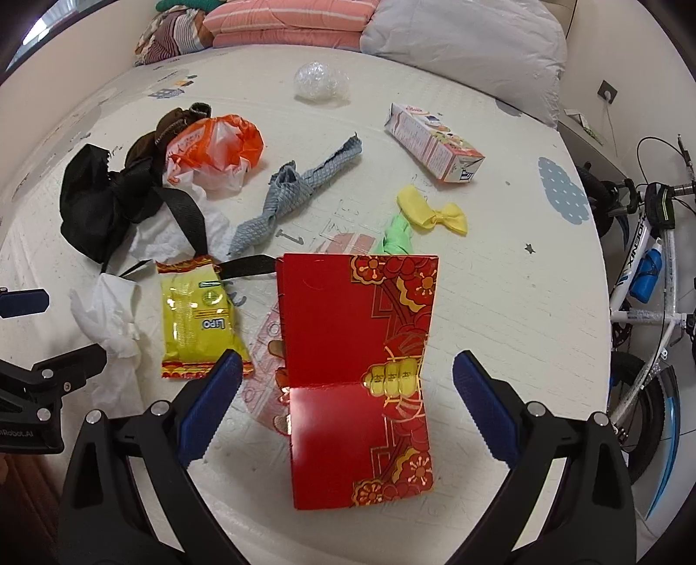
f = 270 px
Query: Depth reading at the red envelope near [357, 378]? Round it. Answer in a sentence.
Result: Its depth is about 6 inches.
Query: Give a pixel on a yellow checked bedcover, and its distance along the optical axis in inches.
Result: The camera can't see the yellow checked bedcover from here.
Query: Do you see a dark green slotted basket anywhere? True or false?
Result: false
